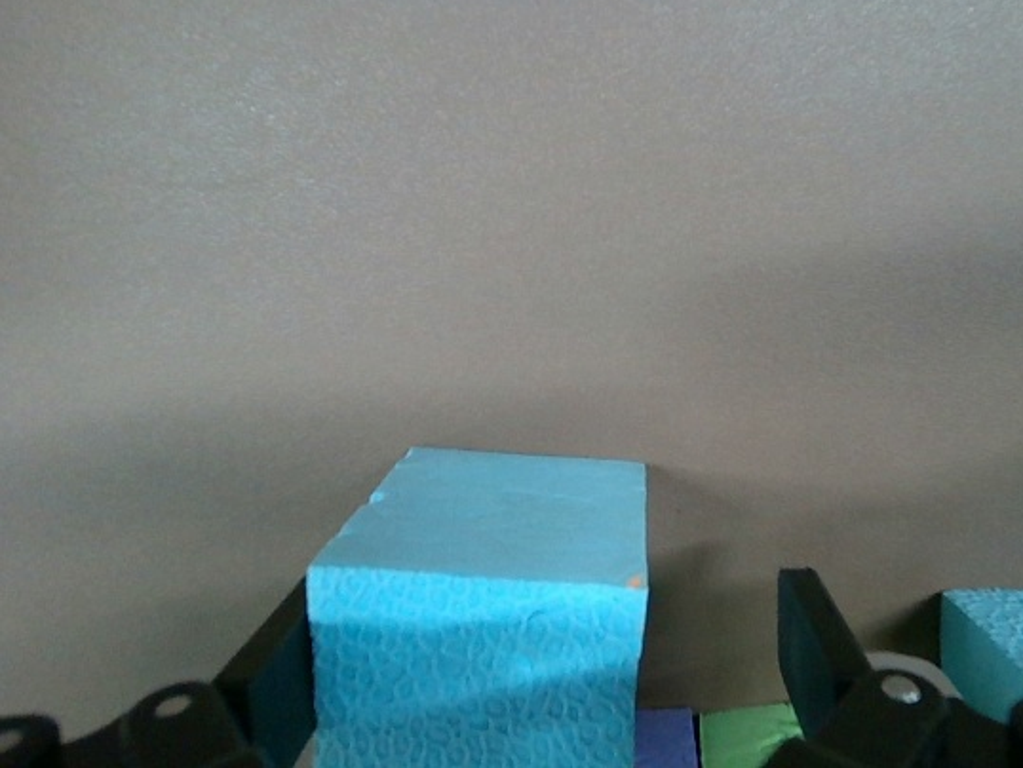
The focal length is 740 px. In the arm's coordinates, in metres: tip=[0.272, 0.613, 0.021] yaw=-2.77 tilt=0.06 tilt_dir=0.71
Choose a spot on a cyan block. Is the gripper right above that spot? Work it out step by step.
Cyan block: at (487, 616)
Where the gripper would land: (564, 582)
Offset right in the picture ~ -0.008 m
Offset up in the picture ~ 0.015 m (measured in the arm's xy plane; from this camera angle, the point appears below the landing spot)
Picture right, in the arm's axes = (cos(yaw), sin(yaw)) = (cos(-2.77), sin(-2.77)) = (-0.932, -0.363)
Picture up, in the arm's axes = (-sin(yaw), cos(yaw)) = (0.363, -0.932)
Move = offset right * picture right + offset up * picture up = -0.008 * (-0.932, -0.363) + 0.015 * (0.363, -0.932) = (0.013, -0.011) m
Goal = tip + move = (0.272, 0.613) + (0.013, -0.011) = (0.285, 0.602) m
Distance to move = sqrt(0.013**2 + (-0.011)**2) = 0.017 m
Lined up (within 0.02 m)? 0.017 < 0.02, so yes
